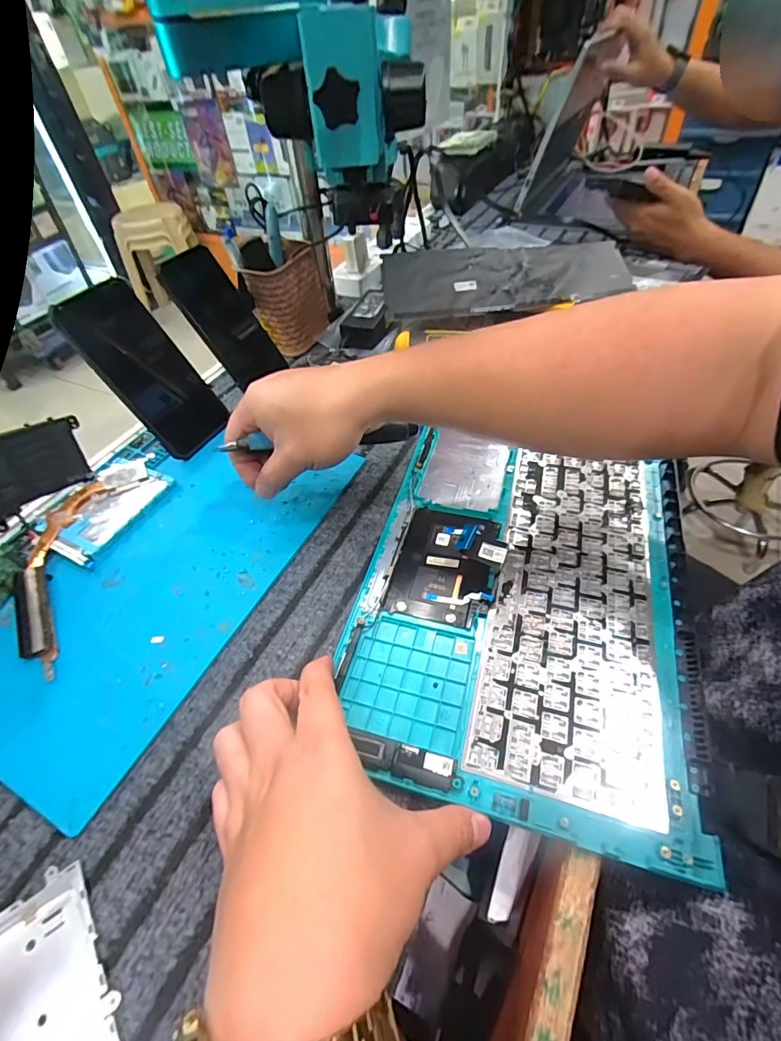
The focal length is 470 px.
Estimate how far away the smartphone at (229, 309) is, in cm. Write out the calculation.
Edge pixels: (178, 254), (268, 374)
Physical size across the view ≈ 16.8 cm
Apparent size = √((268 - 178)² + (374 - 254)²) = 150 px
Distance from the camera = focal length · physical size / apparent size = 470 · 16.8 / 150 = 52.6 cm
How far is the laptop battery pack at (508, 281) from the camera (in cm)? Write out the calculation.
Edge pixels: (383, 287), (631, 276)
Physical size across the view ≈ 32.1 cm
Apparent size = √((631 - 383)² + (287 - 276)²) = 248 px
Distance from the camera = focal length · physical size / apparent size = 470 · 32.1 / 248 = 60.8 cm
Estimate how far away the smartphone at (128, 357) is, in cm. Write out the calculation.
Edge pixels: (79, 292), (207, 443)
Physical size across the view ≈ 19.1 cm
Apparent size = √((207 - 79)² + (443 - 292)²) = 198 px
Distance from the camera = focal length · physical size / apparent size = 470 · 19.1 / 198 = 45.3 cm
